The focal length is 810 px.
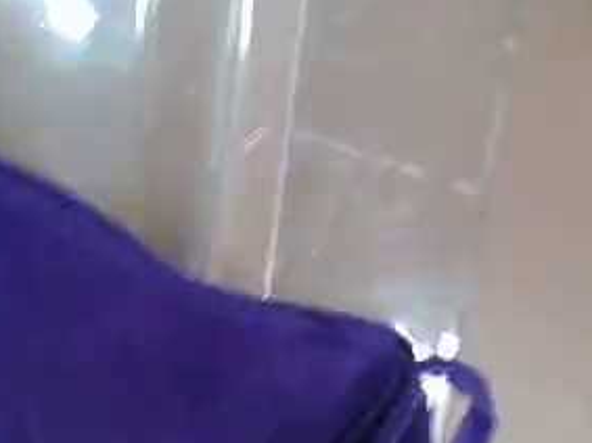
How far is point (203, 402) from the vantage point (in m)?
0.202

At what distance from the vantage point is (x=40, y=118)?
31.2cm

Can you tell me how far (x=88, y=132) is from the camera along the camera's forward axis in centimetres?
31.9

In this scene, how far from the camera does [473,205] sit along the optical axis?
385 mm

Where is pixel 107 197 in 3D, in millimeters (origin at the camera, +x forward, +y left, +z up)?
(327, 74, 9)

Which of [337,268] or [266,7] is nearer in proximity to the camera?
[266,7]

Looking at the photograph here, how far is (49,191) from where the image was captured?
206 millimetres

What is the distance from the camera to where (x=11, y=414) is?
0.215 meters

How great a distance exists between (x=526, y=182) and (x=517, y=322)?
0.074 meters

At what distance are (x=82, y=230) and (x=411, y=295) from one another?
214 millimetres

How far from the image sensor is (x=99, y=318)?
0.204m

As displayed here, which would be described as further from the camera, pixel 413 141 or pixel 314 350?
pixel 413 141

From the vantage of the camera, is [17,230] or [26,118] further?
[26,118]

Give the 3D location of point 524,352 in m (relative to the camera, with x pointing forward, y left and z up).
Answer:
(0.416, -0.120, -0.069)

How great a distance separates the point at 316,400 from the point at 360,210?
17.5 cm

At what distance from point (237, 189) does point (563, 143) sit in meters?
0.166

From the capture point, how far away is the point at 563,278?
1.360 ft
